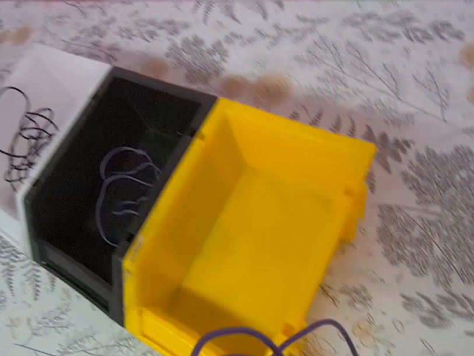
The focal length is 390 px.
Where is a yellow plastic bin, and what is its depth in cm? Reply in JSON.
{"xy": [260, 204], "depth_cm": 34.2}
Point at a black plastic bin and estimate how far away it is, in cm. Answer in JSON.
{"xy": [143, 115], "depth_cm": 39.9}
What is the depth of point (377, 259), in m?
0.295
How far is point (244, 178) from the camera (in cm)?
35.7
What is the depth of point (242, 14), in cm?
44.8
